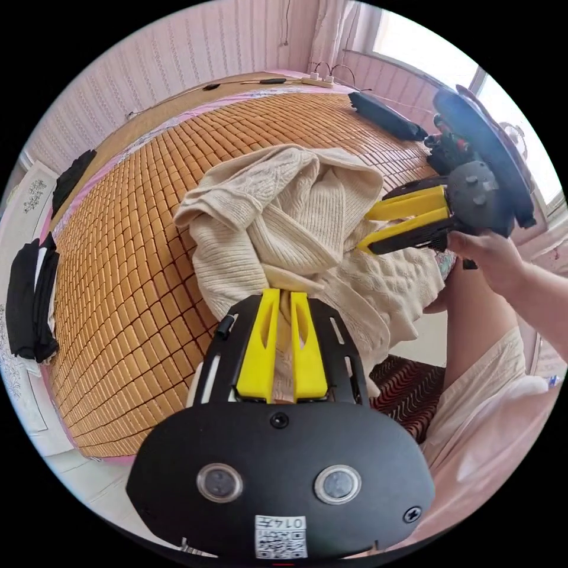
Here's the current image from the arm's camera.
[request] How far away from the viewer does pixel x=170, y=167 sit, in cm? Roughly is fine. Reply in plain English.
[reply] The picture puts pixel x=170, y=167 at a depth of 26cm.
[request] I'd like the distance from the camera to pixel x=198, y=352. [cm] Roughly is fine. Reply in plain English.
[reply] The distance from the camera to pixel x=198, y=352 comes out to 19cm.
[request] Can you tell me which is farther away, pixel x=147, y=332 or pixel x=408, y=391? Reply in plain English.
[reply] In this photo, of pixel x=147, y=332 and pixel x=408, y=391, the more distant one is pixel x=408, y=391.
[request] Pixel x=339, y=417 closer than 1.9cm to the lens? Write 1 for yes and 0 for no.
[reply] 0
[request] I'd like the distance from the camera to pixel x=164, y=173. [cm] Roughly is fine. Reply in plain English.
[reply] The distance from the camera to pixel x=164, y=173 is 25cm.
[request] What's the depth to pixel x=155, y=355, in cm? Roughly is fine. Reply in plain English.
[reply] By my estimate, pixel x=155, y=355 is 18cm from the camera.
